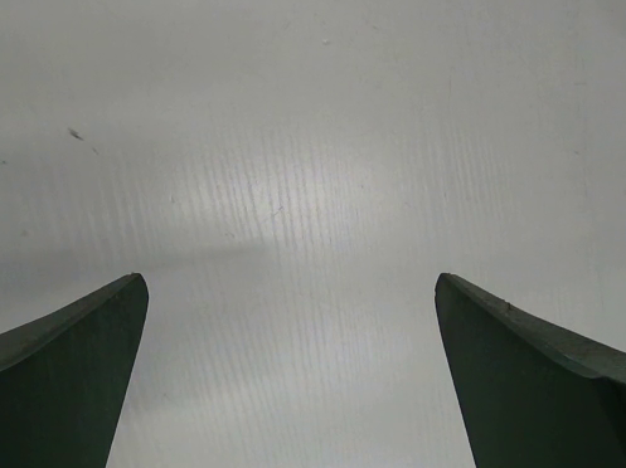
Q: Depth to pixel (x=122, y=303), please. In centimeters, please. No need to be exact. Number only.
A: 13
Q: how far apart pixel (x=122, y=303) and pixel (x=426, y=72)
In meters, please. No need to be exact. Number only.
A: 0.22
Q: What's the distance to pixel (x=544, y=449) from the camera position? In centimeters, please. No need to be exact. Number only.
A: 9
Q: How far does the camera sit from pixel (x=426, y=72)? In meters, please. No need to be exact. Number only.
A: 0.28
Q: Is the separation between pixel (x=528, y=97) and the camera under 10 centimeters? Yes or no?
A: no
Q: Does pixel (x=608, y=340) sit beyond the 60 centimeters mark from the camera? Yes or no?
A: no
